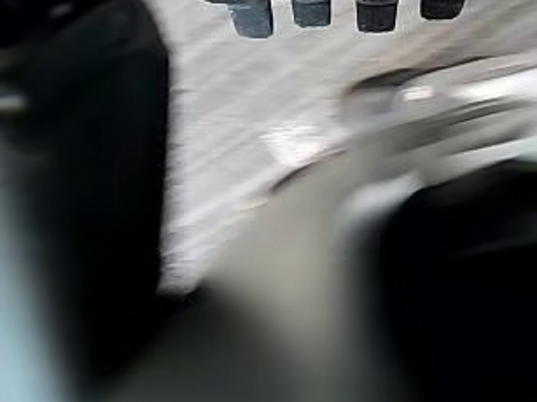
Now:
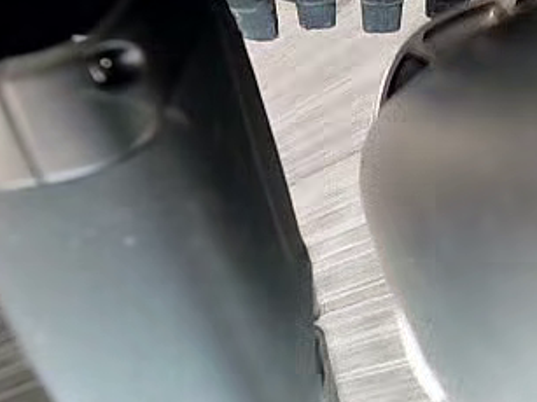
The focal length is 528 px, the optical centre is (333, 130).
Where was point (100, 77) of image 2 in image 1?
moved
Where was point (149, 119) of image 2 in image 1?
moved
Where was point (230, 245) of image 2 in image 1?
on the gripper
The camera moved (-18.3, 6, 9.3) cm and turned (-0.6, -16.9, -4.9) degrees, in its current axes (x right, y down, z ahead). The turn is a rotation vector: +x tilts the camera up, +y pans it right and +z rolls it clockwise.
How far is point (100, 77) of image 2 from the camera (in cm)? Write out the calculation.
Match in image 1: it moved, so can't triangulate
Depth ≈ 4.8 cm
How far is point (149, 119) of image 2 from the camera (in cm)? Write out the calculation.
Match in image 1: it moved, so can't triangulate
Depth ≈ 5.1 cm
